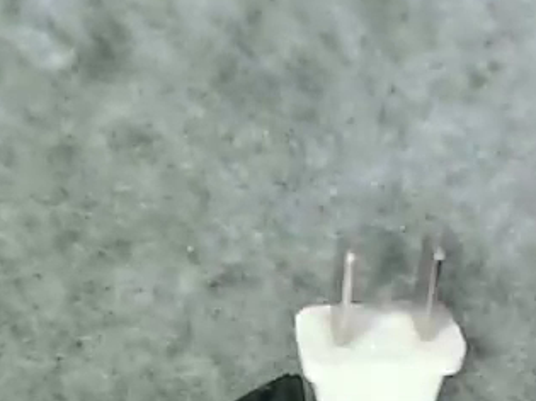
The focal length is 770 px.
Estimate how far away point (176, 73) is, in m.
0.12
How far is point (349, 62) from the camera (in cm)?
11.4
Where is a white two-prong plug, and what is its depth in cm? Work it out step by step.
Position in the image: (375, 361)
Edges: (315, 396), (461, 361)
Span in pixels = sqrt((461 - 315)^2 + (396 - 361)^2) = 150 px
Real span ≈ 2.5 cm
Distance = focal length * real span / span in pixels = 770 * 2.5 / 150 = 12.8 cm
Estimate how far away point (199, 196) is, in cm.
12.6
